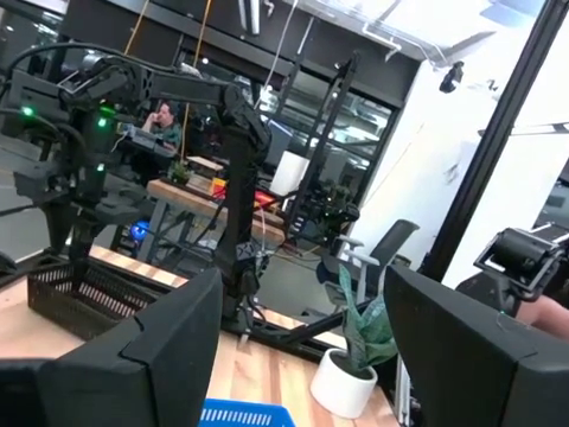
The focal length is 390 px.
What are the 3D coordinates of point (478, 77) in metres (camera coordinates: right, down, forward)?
(2.124, -1.491, 4.306)

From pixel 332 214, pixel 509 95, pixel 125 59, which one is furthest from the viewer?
pixel 332 214

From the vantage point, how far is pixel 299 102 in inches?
171.74

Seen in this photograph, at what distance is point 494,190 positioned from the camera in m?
3.76

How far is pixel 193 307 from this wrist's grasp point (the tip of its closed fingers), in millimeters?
40

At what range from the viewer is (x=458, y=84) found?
4483mm

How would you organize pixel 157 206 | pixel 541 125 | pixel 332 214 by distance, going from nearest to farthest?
pixel 157 206 < pixel 332 214 < pixel 541 125

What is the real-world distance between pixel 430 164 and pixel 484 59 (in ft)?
3.96

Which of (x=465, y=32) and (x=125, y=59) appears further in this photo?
(x=465, y=32)

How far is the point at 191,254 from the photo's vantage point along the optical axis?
2978mm

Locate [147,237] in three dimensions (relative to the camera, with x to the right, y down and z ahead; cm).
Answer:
(-81.1, 14.4, 223.0)

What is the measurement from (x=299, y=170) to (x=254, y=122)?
1785 millimetres

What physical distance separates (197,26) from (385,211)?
2938 millimetres

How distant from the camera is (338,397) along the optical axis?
65.3 centimetres

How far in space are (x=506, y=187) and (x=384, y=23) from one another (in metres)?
2.17

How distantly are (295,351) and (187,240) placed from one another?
2.34 m

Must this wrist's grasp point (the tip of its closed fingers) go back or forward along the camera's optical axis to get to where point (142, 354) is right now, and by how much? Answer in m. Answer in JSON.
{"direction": "back", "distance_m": 0.051}

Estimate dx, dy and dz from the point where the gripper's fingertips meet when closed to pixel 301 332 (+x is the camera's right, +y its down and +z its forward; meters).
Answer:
(0.030, 0.230, 0.697)

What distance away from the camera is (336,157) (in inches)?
181.78

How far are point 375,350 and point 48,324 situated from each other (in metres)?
0.50

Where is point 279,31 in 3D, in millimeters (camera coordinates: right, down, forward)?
(-65, -2023, 4276)

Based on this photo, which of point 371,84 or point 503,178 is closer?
point 503,178

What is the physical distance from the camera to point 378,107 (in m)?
4.60

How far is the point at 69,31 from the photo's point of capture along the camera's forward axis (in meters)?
3.69

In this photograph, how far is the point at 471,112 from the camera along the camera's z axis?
446.9 centimetres

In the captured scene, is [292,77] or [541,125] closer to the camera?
[541,125]

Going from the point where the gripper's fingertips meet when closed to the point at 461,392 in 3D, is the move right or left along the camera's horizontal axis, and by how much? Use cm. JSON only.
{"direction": "right", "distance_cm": 2.8}
